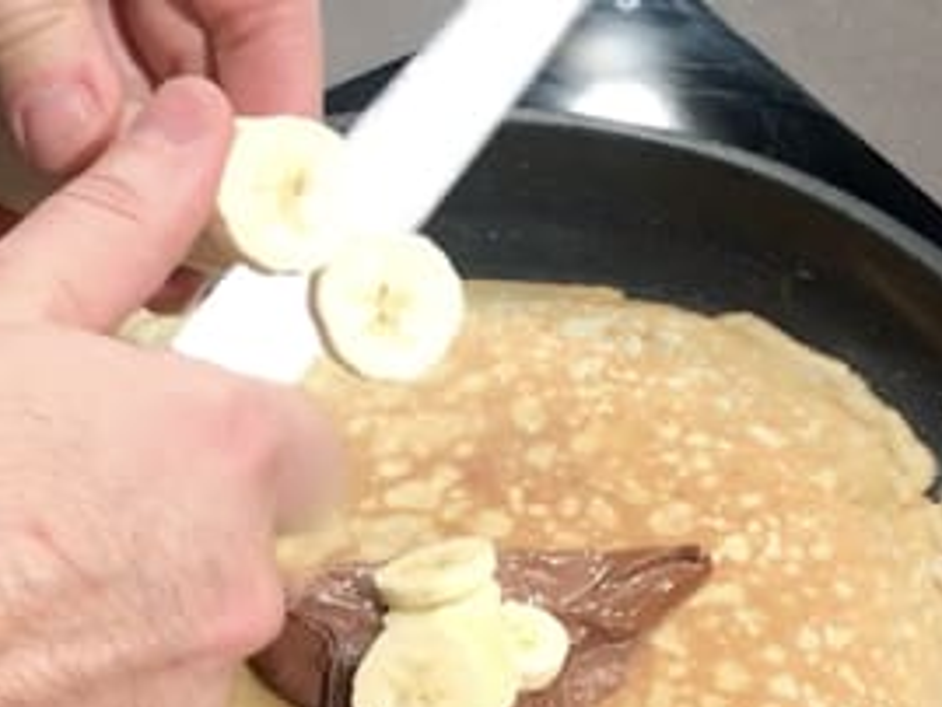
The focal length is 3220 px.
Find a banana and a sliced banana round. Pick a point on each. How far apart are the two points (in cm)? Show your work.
Banana: pixel (250, 194), depth ≈ 62.1 cm
Sliced banana round: pixel (432, 684), depth ≈ 67.7 cm
Offset across the image ≈ 10.2 cm
Depth offset = 67.7 − 62.1 = 5.6 cm
Total distance = √(offset across the image² + depth offset²) = √(10.2² + 5.6²) = 11.6 cm
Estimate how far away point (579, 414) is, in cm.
76.2
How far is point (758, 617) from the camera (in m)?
0.721
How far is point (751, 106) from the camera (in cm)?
83.7
